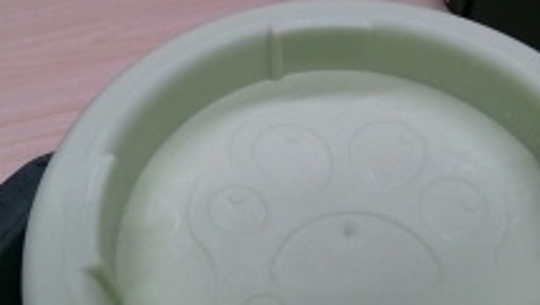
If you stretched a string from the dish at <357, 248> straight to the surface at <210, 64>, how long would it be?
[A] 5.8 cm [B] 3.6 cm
[B]

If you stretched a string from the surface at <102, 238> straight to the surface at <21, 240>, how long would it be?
1.0 cm

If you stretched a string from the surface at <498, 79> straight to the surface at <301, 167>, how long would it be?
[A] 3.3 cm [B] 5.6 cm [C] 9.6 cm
[A]

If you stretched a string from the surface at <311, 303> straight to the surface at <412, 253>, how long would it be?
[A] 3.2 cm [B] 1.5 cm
[B]

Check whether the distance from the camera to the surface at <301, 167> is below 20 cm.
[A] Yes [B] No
[A]

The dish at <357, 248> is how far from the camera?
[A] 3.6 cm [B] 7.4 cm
[B]

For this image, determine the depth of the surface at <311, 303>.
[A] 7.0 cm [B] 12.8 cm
[A]

